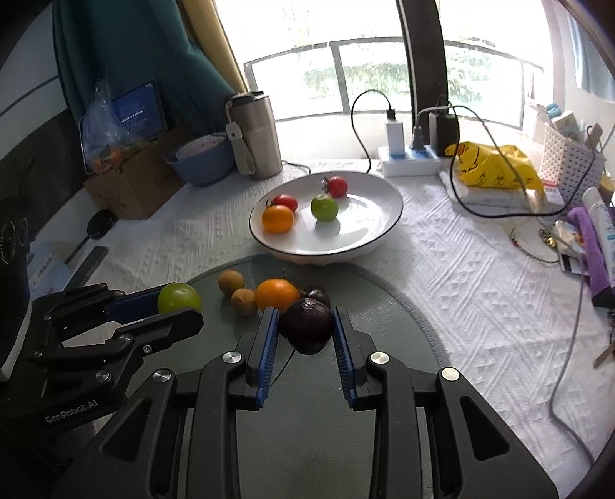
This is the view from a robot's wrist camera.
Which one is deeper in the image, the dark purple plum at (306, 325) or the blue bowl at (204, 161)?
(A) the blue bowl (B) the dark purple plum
A
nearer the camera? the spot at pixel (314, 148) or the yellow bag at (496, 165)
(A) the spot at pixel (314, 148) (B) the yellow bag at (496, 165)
B
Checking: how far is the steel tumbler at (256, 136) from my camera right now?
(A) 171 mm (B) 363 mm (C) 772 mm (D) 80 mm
B
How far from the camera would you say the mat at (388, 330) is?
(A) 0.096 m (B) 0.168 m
B
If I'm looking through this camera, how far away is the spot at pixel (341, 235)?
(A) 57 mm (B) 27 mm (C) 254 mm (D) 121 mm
C
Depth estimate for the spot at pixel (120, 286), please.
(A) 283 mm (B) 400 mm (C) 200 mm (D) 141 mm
A
